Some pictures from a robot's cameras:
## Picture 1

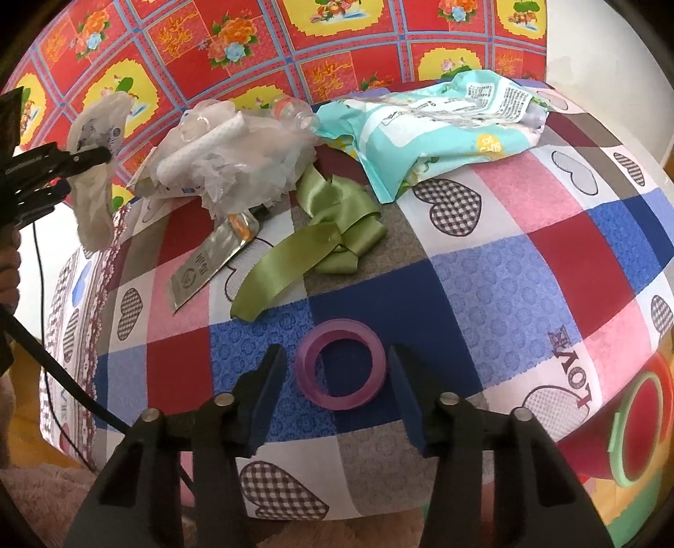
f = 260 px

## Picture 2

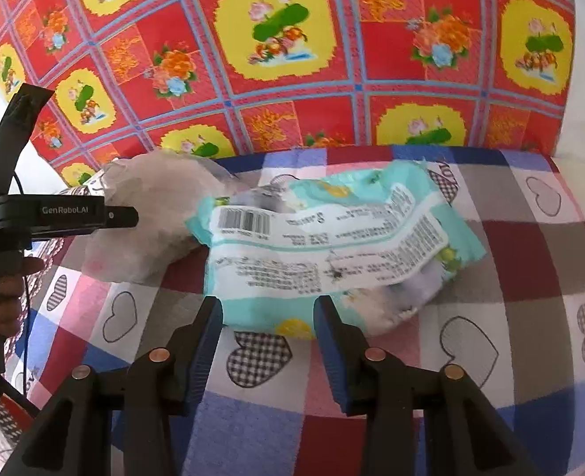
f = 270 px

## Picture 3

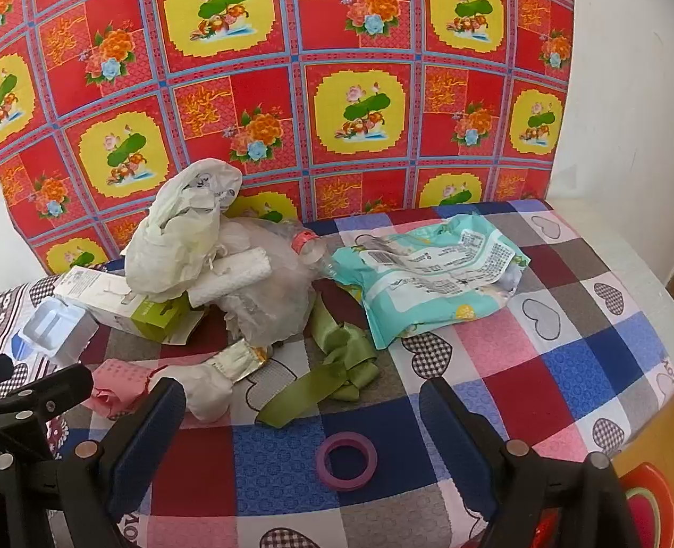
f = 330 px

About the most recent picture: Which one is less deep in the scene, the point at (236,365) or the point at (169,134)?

point at (236,365)

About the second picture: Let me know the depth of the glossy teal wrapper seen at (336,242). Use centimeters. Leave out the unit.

19.2

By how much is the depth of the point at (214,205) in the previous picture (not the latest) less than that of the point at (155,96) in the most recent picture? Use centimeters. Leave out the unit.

7.4

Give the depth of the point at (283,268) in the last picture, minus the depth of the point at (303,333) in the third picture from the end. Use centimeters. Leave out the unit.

16.4

